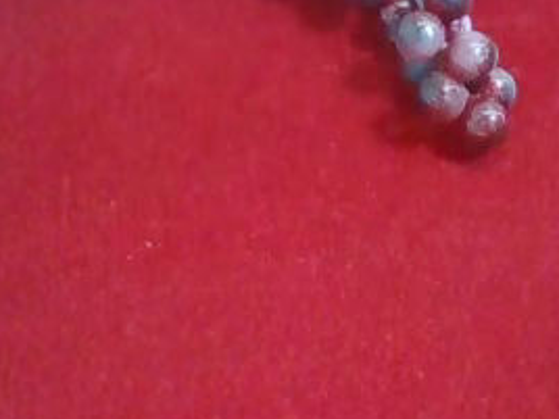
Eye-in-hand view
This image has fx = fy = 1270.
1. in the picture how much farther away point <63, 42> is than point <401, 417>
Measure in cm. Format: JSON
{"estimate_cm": 11.1}
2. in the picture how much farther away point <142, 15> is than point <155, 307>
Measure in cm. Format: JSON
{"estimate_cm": 8.9}
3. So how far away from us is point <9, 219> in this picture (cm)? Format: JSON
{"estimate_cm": 45.6}
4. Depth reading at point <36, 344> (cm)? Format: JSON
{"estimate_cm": 42.2}
